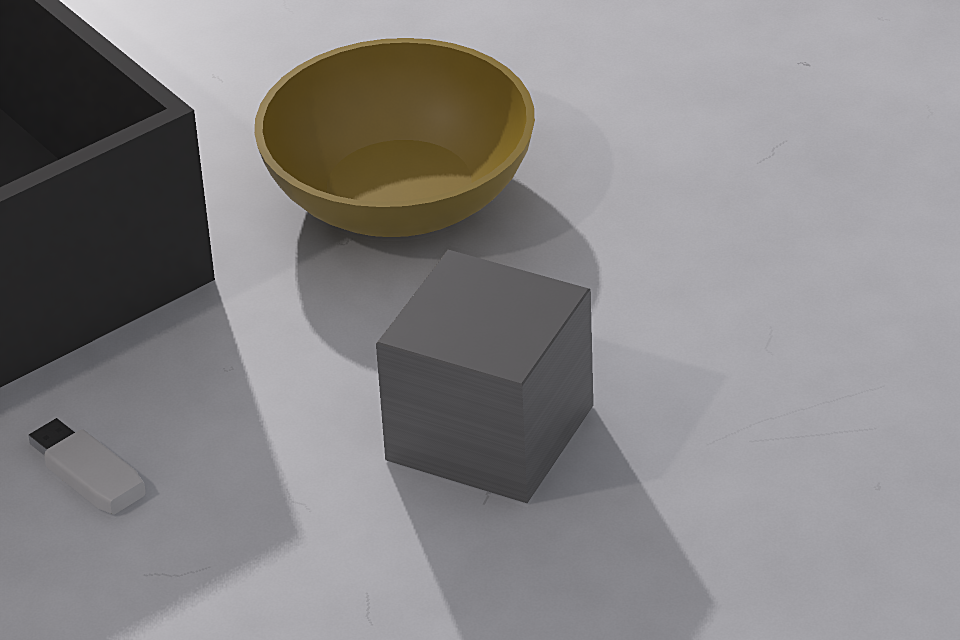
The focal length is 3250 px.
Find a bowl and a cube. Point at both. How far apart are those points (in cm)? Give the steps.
Bowl: at (395, 134), depth: about 120.5 cm
Cube: at (486, 375), depth: about 102.9 cm
Offset across the image: about 9.3 cm
Depth offset = 120.5 - 102.9 = 17.6 cm
Total distance = sqrt(offset across the image^2 + depth offset^2) = sqrt(9.3^2 + 17.6^2) = 19.9 cm
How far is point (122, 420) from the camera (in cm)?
109.7
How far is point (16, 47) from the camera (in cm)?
119.1
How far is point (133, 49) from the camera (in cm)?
126.2
